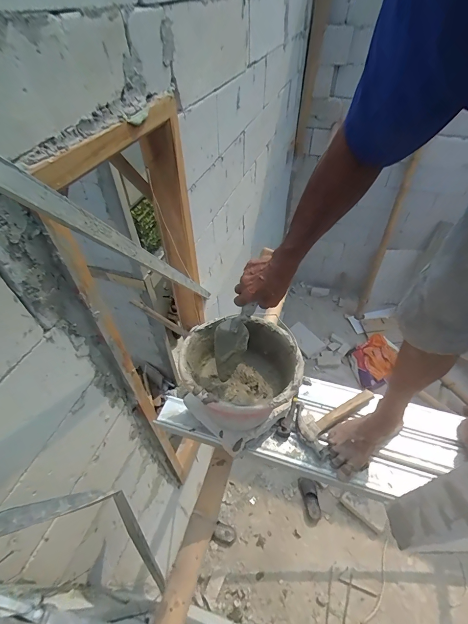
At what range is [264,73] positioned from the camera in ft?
4.756

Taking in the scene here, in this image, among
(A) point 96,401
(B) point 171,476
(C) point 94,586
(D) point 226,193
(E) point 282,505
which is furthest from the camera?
(E) point 282,505

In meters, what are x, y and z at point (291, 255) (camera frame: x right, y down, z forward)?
(0.095, -0.093, 0.505)

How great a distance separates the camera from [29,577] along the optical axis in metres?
0.693

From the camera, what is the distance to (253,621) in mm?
1781

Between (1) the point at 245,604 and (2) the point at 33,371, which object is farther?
(1) the point at 245,604

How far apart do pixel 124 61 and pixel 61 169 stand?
0.287 metres

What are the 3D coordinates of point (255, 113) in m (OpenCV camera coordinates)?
(0.102, -0.948, 1.464)

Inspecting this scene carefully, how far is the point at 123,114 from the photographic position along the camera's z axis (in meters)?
0.596

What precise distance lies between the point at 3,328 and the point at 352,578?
8.079 ft

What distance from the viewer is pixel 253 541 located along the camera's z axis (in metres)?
2.047

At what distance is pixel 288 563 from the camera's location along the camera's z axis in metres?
1.980

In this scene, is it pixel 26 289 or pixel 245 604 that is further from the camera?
pixel 245 604

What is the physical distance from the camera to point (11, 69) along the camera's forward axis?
421 millimetres

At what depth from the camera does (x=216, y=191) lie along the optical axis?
1210 millimetres

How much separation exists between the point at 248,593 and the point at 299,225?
2319 mm

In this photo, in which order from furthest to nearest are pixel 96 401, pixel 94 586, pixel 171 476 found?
pixel 171 476 → pixel 94 586 → pixel 96 401

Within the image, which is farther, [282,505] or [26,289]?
[282,505]

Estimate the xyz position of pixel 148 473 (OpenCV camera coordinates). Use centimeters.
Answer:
(-34.4, 64.9, 123.0)

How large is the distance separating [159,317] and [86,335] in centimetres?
63.1

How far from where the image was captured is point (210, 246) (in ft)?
4.298

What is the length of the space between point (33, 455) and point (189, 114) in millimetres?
929

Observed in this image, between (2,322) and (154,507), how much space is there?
127.2 centimetres
